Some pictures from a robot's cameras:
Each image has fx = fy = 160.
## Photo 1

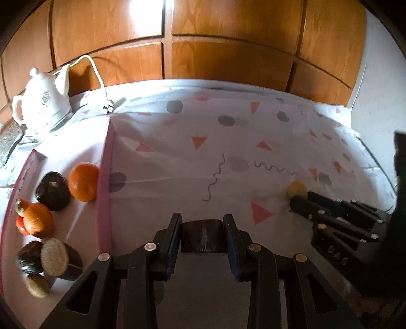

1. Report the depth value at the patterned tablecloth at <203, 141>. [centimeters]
22.5cm
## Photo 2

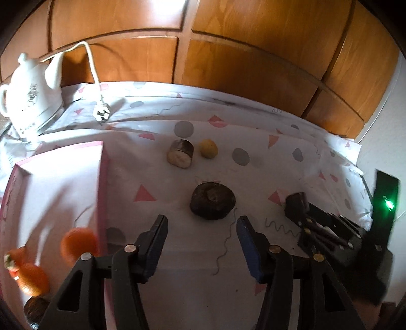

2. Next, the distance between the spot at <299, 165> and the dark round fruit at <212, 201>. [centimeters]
21.8cm
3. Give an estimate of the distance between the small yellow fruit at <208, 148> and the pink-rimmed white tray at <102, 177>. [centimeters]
14.5cm
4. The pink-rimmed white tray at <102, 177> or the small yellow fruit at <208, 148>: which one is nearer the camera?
The pink-rimmed white tray
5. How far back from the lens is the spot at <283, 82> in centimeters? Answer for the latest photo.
30.7cm
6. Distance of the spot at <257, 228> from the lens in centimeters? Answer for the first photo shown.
13.9cm
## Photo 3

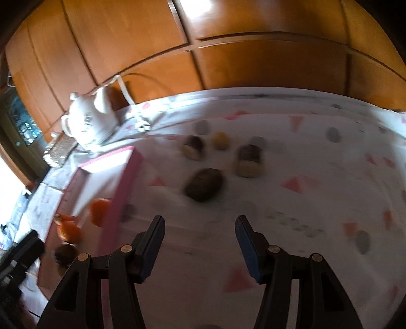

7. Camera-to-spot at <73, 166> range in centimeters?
38.3cm
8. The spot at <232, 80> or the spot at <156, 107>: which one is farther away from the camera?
The spot at <156, 107>
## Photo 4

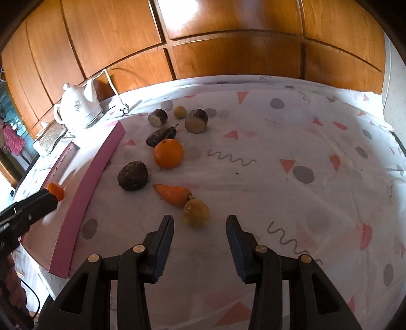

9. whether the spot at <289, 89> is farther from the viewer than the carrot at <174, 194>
Yes
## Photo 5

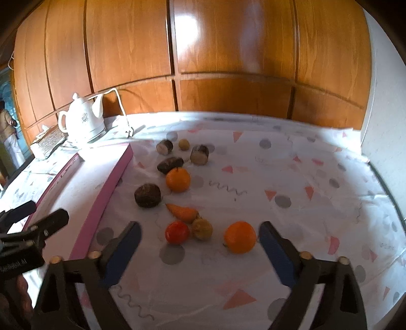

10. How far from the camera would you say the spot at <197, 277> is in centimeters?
14.7cm
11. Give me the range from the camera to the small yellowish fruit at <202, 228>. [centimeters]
18.1cm
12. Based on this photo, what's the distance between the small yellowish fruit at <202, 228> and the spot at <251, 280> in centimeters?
8.6cm
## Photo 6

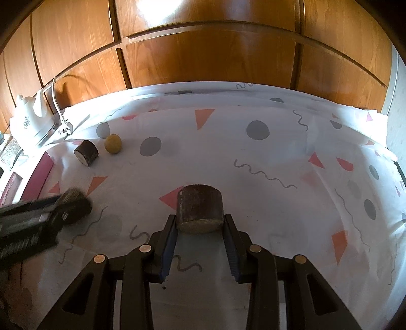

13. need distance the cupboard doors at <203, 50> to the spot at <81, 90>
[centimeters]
35.2cm
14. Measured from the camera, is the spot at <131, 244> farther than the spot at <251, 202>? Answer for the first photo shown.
No
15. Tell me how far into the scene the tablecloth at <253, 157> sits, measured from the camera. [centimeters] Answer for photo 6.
16.5cm
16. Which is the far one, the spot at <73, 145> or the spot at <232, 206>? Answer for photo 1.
The spot at <73, 145>
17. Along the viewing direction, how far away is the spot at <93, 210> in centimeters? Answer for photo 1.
12.9cm
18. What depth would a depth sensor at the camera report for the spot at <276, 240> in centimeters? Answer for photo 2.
16.9cm
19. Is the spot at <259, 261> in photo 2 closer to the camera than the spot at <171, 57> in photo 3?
Yes
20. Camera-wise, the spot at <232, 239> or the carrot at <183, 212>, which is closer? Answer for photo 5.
The spot at <232, 239>
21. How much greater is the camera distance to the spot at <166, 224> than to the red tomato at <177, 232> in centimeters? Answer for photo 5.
3.1cm
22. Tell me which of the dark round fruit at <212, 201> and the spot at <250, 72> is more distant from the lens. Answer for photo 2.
The spot at <250, 72>
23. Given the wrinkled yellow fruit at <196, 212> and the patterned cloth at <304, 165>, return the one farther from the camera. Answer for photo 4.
The patterned cloth
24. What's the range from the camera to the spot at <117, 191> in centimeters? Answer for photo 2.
16.1cm
